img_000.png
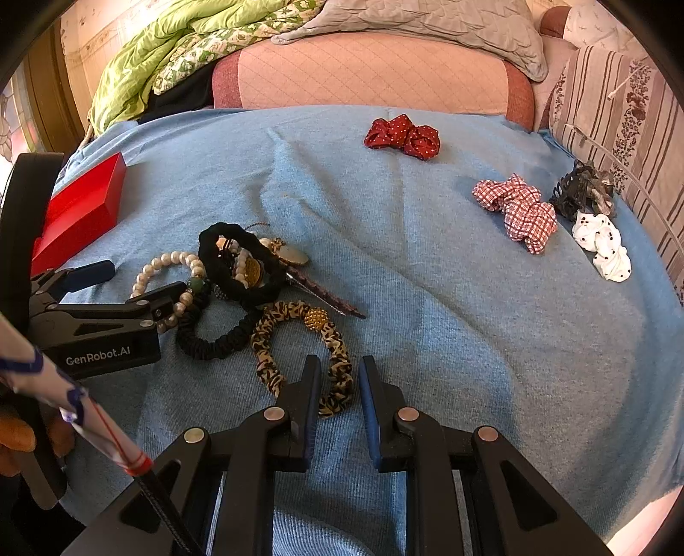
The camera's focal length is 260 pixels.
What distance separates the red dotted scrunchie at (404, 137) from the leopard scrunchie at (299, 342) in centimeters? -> The Euclidean distance from the red dotted scrunchie at (404, 137) to the leopard scrunchie at (299, 342) measures 25.4 cm.
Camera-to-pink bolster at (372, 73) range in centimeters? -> The camera sees the pink bolster at (372, 73) at a depth of 40.5 cm.
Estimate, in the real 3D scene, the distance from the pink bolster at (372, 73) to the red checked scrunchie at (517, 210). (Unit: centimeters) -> The distance from the pink bolster at (372, 73) to the red checked scrunchie at (517, 210) is 47.0 cm.
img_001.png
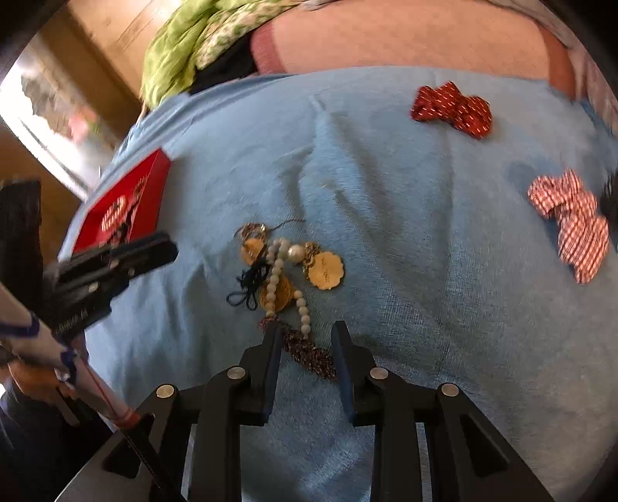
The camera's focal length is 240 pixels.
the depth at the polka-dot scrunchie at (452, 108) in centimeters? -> The range from the camera to the polka-dot scrunchie at (452, 108) is 16.2 cm.
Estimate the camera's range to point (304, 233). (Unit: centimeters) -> Point (304, 233) is at a depth of 17.5 cm.
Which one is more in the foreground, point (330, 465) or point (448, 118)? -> In the depth comparison of point (330, 465) and point (448, 118), the closer one is point (330, 465).
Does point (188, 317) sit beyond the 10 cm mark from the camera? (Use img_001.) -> yes
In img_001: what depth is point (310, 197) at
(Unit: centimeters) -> From where the picture was taken, point (310, 197) is about 19.1 cm away.
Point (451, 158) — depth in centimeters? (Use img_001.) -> Point (451, 158) has a depth from the camera of 16.6 cm.
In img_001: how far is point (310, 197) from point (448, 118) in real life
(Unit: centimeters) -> The distance of point (448, 118) from point (310, 197) is about 16.9 cm.
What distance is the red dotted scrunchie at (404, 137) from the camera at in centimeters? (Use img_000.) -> The red dotted scrunchie at (404, 137) is at a depth of 25.3 cm.
